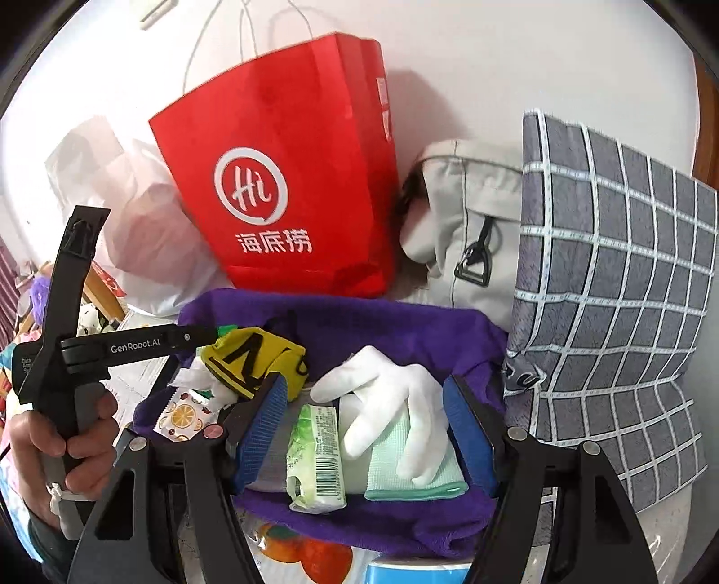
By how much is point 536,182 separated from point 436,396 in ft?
0.535

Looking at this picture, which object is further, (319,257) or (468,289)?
(319,257)

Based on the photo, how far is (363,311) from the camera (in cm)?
27.2

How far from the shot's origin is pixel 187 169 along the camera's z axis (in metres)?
0.222

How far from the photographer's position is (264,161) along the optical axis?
20.4 centimetres

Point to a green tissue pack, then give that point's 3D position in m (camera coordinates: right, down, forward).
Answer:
[314, 453], at (-0.032, 0.094, 0.156)

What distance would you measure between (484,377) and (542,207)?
13.1 centimetres

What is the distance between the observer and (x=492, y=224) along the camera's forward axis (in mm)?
205

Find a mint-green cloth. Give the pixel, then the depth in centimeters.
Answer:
(386, 469), 15.9 centimeters

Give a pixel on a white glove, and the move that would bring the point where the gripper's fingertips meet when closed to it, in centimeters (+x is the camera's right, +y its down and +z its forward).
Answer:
(386, 404), offset (1.3, 2.9, 4.6)

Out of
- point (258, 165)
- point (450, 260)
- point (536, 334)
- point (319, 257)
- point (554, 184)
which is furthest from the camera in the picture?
point (319, 257)

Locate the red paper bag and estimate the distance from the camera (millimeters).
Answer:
[287, 179], 215 millimeters

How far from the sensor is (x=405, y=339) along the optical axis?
264mm

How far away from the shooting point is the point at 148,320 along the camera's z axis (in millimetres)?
366

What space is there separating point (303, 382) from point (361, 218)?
15.8cm

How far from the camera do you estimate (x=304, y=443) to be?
16.7 cm

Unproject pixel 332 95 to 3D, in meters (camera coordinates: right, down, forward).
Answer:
(-0.024, -0.151, 0.156)

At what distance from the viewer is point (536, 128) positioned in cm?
12.6

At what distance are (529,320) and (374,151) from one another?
183 mm

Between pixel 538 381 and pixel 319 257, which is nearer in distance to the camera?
pixel 538 381

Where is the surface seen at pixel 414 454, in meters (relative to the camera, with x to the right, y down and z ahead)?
(0.030, 0.092, 0.151)
